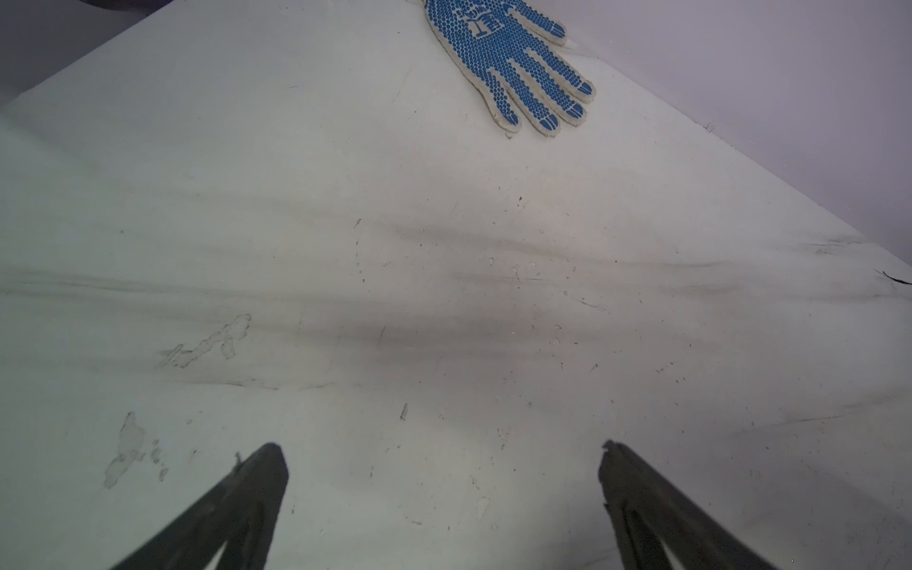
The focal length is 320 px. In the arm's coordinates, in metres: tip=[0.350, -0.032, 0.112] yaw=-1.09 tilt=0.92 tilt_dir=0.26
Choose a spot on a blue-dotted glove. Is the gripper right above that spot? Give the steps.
Blue-dotted glove: at (501, 56)
Spot straight below the gripper: (403, 448)
Offset right in the picture ≈ 0.074 m
Offset up in the picture ≈ 0.315 m
Picture right, in the arm's axes = (cos(yaw), sin(yaw)) = (cos(-1.09), sin(-1.09)) = (0.462, -0.887)
Picture up, in the arm's axes = (-sin(yaw), cos(yaw)) = (0.887, 0.462)
Move = offset right × picture right + offset up × picture up = 0.074 × (0.462, -0.887) + 0.315 × (0.887, 0.462) = (0.314, 0.080) m
Target = tip + move = (0.350, -0.032) + (0.314, 0.080) = (0.664, 0.048) m
Length of the move = √(0.314² + 0.080²) = 0.324 m
Lined up (within 0.02 m)? 0.324 ≥ 0.02, so no
